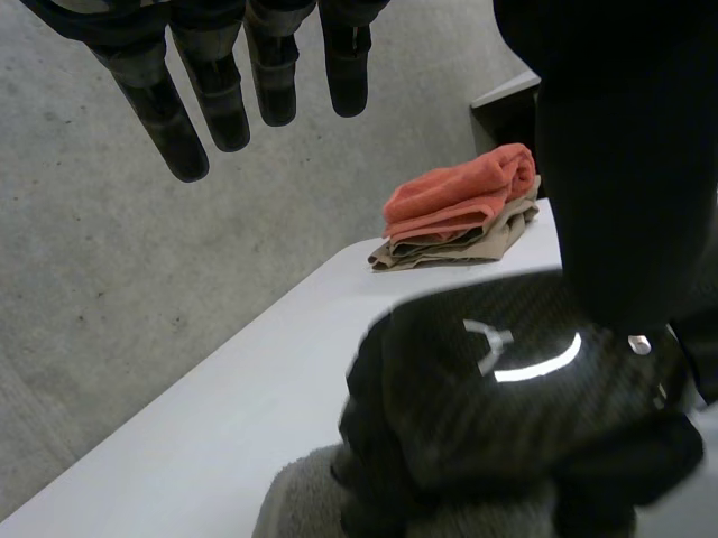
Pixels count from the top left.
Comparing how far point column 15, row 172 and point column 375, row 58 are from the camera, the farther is point column 375, row 58.
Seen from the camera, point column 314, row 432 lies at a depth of 402 millimeters.
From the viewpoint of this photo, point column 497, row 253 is 578 millimeters away.
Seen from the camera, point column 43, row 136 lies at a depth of 568 millimeters.
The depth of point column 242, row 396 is 526 millimeters.
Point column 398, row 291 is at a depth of 622 millimeters.
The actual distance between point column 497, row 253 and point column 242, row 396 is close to 368 millimeters.
